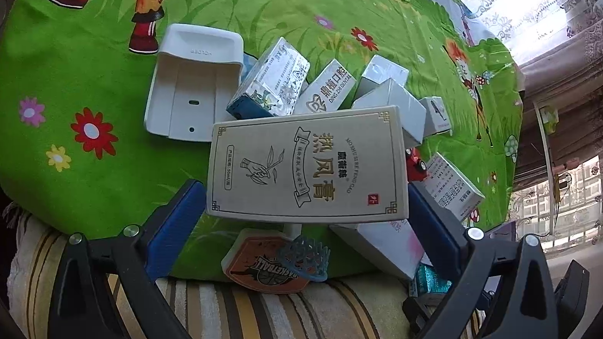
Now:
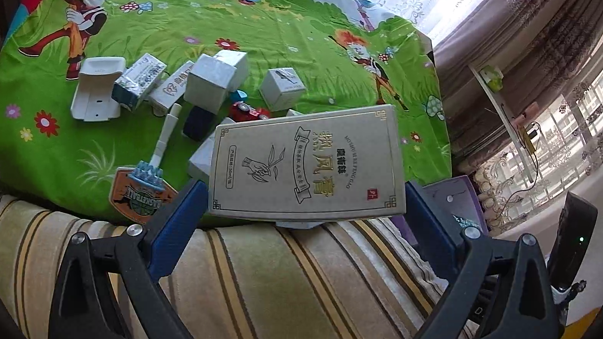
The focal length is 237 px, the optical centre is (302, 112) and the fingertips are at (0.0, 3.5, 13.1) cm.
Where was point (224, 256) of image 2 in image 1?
[369, 325]
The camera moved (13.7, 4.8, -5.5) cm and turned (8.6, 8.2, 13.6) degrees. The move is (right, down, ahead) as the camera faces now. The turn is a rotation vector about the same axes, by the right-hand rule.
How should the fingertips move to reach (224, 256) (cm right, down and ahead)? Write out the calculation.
Same point in image 1: (369, 325)
Lens distortion: too large to triangulate
Estimated depth: about 15.1 cm
Right of the camera: about -6.0 cm
Down from the camera: about 11.1 cm
From the fingertips = (right, down, depth) - fingertips = (-6.0, 11.1, 15.1) - (0.0, 3.5, 13.1) = (-6.0, 7.6, 2.0) cm
Between the fingers? no
